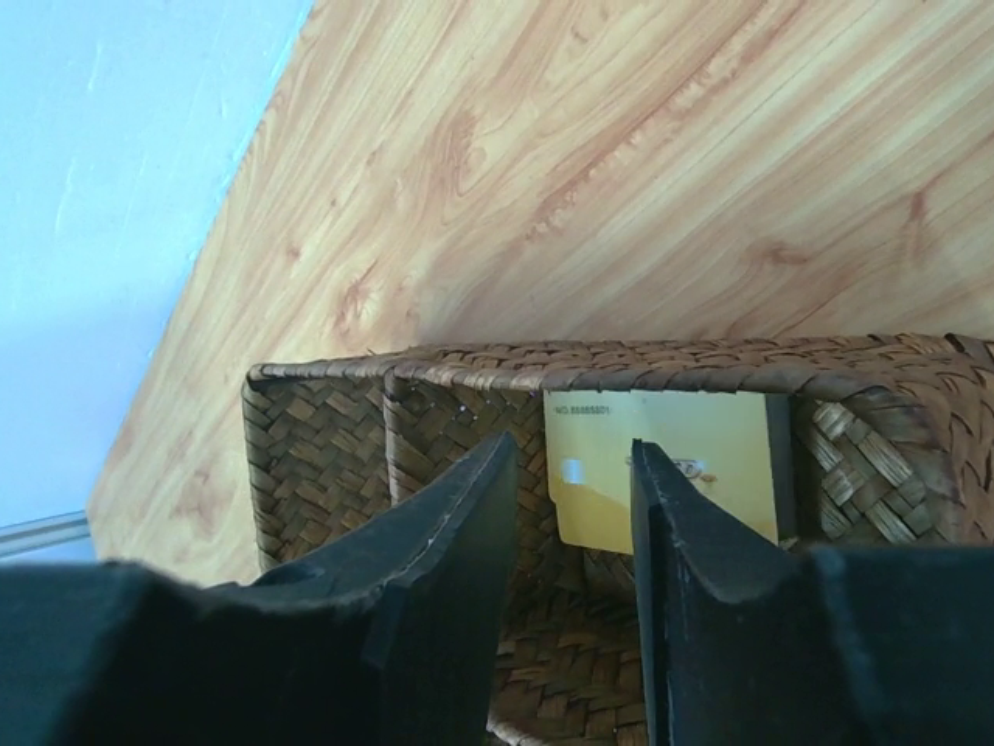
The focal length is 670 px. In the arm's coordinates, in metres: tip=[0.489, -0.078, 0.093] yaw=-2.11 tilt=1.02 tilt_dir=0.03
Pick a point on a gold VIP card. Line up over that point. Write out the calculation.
Gold VIP card: pixel (721, 434)
Spot straight below the gripper: (699, 421)
Gap right in the image ≈ 0.007 m
Gap up in the image ≈ -0.003 m
Image right, in the arm's axes = (cos(yaw), sin(yaw)) = (cos(-2.11), sin(-2.11)) = (-0.513, -0.858)
Image up, in the arm's axes = (-sin(yaw), cos(yaw)) = (0.858, -0.513)
Move = gap right × image right + gap up × image up = 0.007 × (-0.513, -0.858) + (-0.003) × (0.858, -0.513) = (-0.006, -0.004) m
New position = tip + move = (0.489, -0.078) + (-0.006, -0.004) = (0.483, -0.082) m
Distance to move = √((-0.006)² + (-0.004)²) = 0.007 m
Lined up before moving (within 0.02 m)? 0.007 < 0.02, so yes
